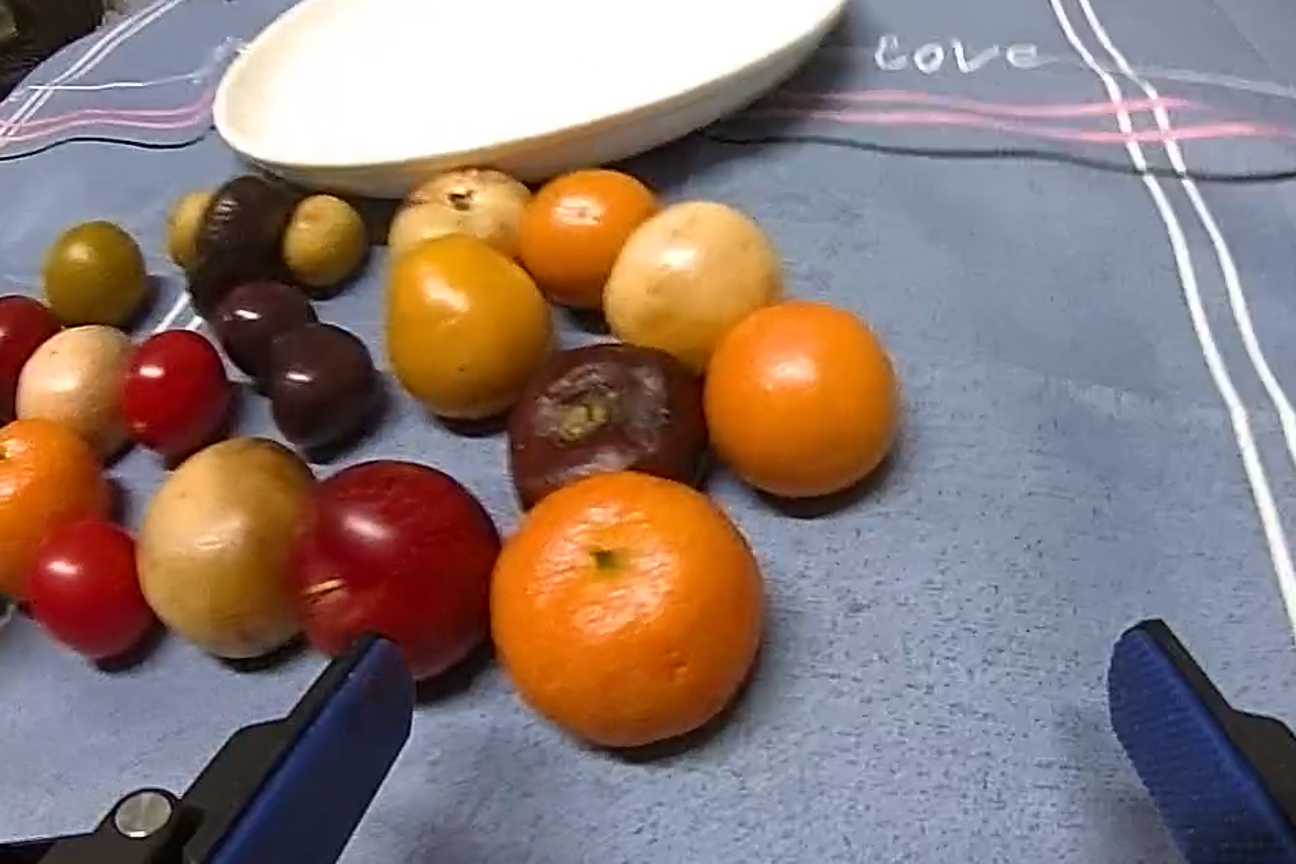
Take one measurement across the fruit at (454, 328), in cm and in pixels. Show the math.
Actual size ≈ 3.7 cm
Opposite edges: (403, 390), (512, 259)
Size in the image = √((512 - 403)² + (390 - 259)²) = 170 px
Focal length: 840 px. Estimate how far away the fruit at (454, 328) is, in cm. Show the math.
Depth = focal length × actual size / size in the image = 840 × 3.7 / 170 = 18.3 cm
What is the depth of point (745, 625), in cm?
12.5
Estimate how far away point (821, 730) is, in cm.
13.3
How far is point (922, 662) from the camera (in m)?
0.141
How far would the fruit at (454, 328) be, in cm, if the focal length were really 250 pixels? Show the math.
Depth = focal length × actual size / size in the image = 250 × 3.7 / 170 = 5.4 cm
